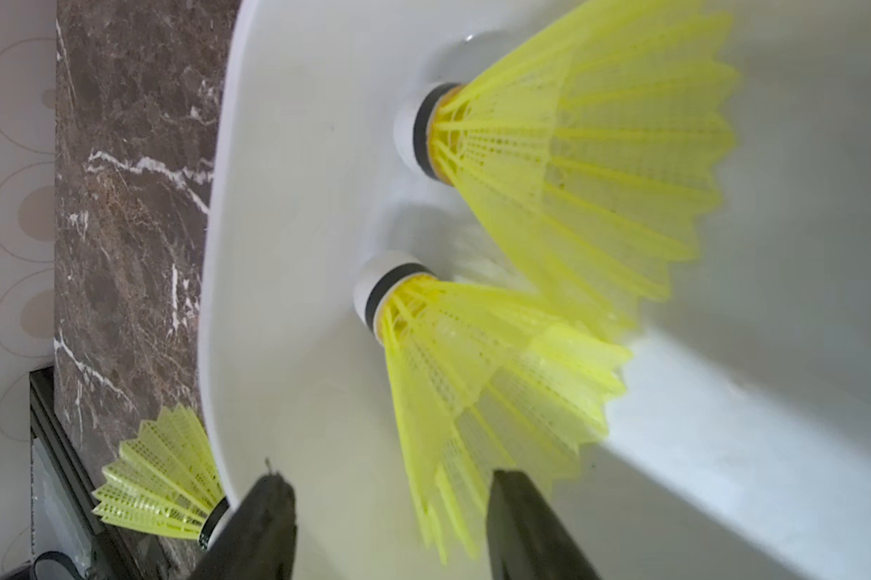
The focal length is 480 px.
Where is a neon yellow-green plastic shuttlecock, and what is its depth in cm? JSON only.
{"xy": [160, 492], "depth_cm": 24.1}
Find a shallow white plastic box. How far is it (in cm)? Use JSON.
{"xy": [825, 489], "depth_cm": 10.2}
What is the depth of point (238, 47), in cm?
11.7
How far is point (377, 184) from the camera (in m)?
0.163
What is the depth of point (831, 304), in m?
0.098
